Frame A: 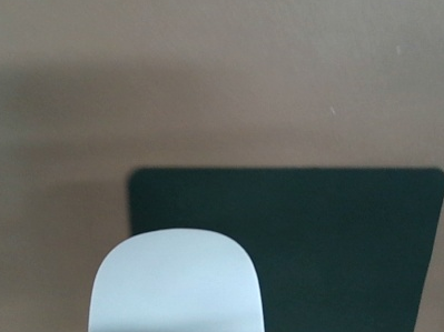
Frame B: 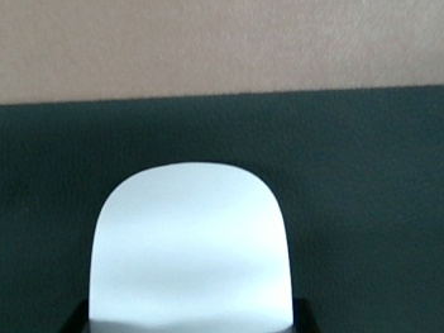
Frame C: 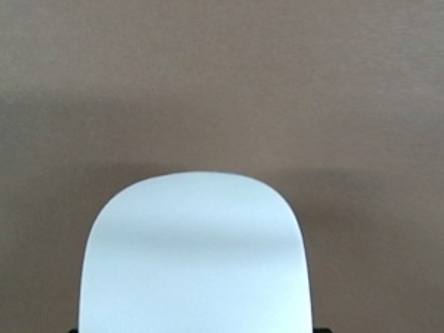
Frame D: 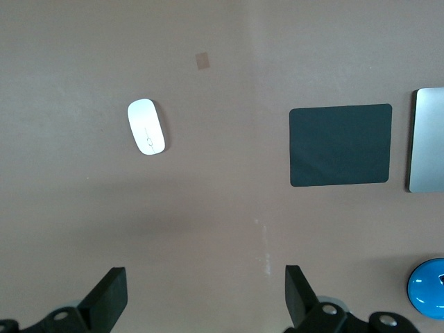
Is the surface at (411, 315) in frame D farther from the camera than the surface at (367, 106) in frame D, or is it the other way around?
It would be the surface at (411, 315) in frame D.
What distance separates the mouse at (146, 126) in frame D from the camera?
54.4 centimetres.
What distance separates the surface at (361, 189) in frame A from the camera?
28.4 centimetres from the camera.
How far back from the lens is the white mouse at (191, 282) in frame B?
Roughly 13.7 centimetres from the viewpoint.
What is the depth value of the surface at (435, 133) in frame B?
15.9 centimetres from the camera.
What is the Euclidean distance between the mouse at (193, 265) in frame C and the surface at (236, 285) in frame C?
roughly 1.2 centimetres
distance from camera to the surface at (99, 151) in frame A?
I'd say 26.4 centimetres.
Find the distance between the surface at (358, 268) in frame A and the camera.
Roughly 30.2 centimetres.
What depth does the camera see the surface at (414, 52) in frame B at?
The surface at (414, 52) in frame B sits about 15.3 centimetres away.
